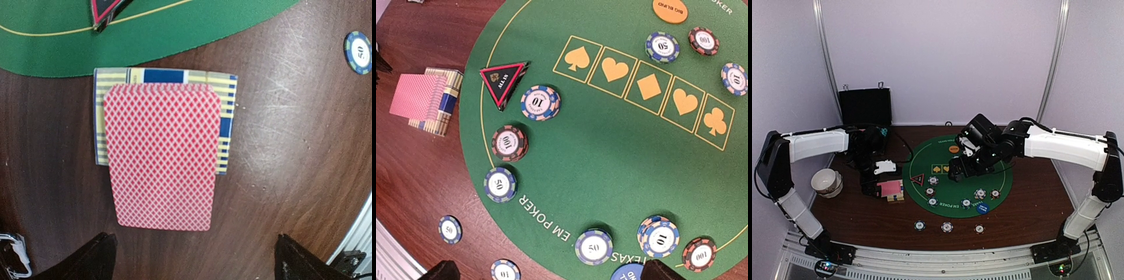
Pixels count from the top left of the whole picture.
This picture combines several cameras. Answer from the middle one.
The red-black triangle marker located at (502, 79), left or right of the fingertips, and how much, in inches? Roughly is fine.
Probably 2 in to the left.
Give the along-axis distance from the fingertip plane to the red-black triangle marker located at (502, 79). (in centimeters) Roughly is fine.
Looks like 21 cm.
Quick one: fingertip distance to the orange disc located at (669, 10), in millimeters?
That's about 323 mm.
